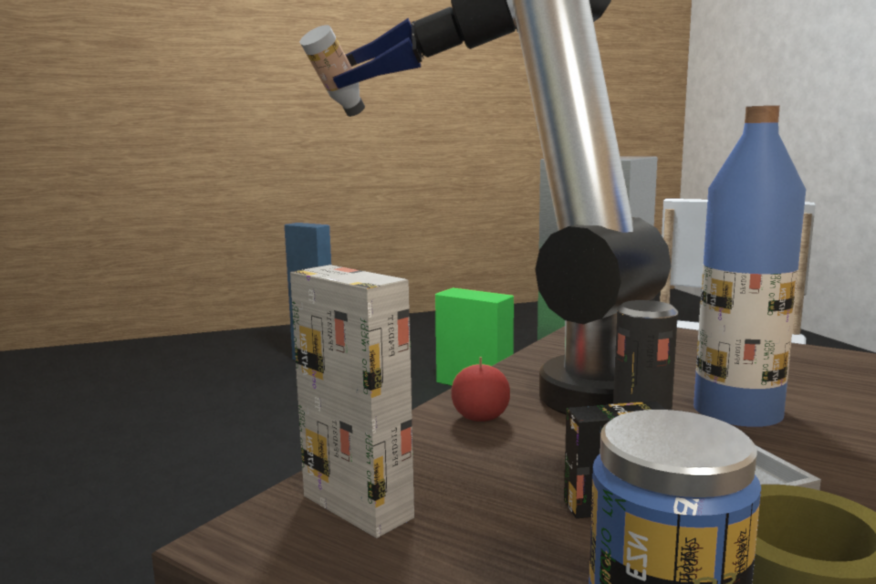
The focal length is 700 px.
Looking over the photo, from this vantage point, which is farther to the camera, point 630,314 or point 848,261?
point 848,261

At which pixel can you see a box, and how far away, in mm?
(355, 394), 504 mm

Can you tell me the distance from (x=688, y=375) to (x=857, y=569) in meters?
0.467

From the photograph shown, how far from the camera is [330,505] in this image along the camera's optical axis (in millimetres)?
551

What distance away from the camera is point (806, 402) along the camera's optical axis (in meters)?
0.759

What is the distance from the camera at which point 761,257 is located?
2.179 feet

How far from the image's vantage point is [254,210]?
12.754 ft

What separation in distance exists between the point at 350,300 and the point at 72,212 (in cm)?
363.9

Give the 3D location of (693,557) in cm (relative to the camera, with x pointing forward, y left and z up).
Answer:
(31.6, -11.5, -12.0)

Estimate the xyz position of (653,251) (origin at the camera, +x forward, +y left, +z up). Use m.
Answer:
(0.726, -0.223, 0.042)

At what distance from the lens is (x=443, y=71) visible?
4053mm

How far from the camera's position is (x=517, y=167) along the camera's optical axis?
4315 mm

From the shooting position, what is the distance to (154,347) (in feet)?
12.029

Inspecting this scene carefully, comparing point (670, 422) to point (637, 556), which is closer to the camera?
point (637, 556)

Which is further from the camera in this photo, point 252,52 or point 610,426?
point 252,52

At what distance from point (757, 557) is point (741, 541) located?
106 mm

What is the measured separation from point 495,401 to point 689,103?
436.7 cm

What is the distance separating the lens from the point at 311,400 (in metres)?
0.545

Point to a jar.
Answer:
(673,501)
